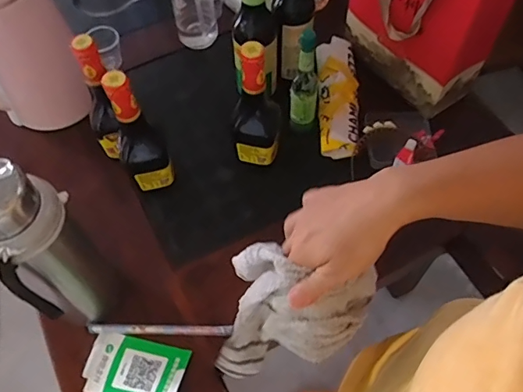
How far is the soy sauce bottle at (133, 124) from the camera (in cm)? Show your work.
Edges: (105, 72), (168, 187)
Actual span ≈ 17.9 cm
Apparent span = √((168 - 105)² + (187 - 72)²) = 131 px
Focal length ≈ 470 px
Depth = focal length × actual span / apparent span = 470 × 17.9 / 131 = 64.2 cm
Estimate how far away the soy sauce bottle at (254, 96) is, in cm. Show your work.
Edges: (257, 42), (256, 166)
Actual span ≈ 17.1 cm
Apparent span = √((257 - 256)² + (166 - 42)²) = 124 px
Depth = focal length × actual span / apparent span = 470 × 17.1 / 124 = 64.8 cm
